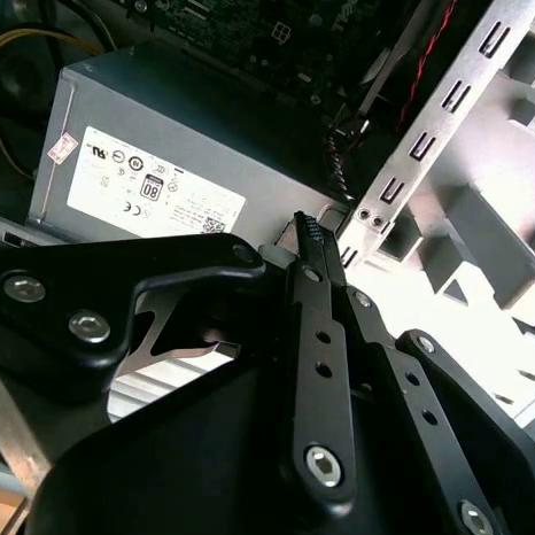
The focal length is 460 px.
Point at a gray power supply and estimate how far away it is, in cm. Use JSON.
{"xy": [162, 148], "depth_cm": 20.4}
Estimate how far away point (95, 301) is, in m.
0.081
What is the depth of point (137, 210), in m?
0.220
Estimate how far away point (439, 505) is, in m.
0.066
